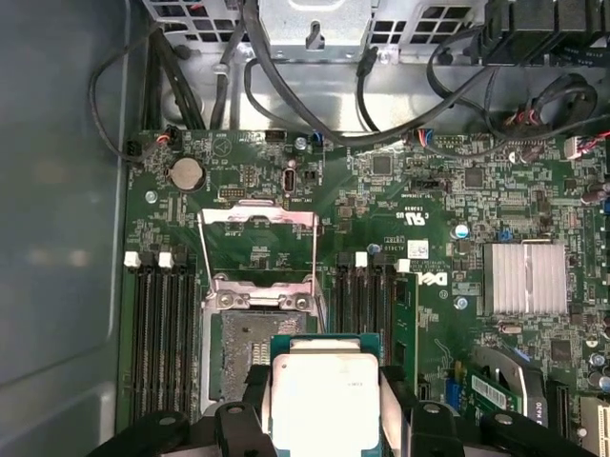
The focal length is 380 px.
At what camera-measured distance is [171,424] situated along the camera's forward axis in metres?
0.10

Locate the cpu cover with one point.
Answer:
(232, 215)

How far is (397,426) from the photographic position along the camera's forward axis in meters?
0.12

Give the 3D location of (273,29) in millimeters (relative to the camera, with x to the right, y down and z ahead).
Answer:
(-13, -88, 162)

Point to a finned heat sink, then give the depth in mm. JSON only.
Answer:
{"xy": [522, 277], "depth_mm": 220}

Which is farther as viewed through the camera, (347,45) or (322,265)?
(322,265)

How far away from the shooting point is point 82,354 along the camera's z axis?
0.657 feet

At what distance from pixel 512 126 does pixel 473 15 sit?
7.0 centimetres

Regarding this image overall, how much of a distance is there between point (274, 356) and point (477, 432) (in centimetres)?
7.8

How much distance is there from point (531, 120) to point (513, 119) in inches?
0.42

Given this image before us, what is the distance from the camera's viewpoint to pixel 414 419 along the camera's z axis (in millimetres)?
104

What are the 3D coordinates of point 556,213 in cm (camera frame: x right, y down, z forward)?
(15.9, -1.2, 23.5)

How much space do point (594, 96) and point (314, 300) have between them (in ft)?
0.69

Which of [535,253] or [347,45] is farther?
[535,253]

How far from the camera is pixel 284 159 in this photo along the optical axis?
241 mm

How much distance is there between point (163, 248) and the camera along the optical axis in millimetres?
237

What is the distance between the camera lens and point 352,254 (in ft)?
0.73

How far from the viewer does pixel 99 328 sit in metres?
0.22

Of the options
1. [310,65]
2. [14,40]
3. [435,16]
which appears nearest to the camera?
[14,40]
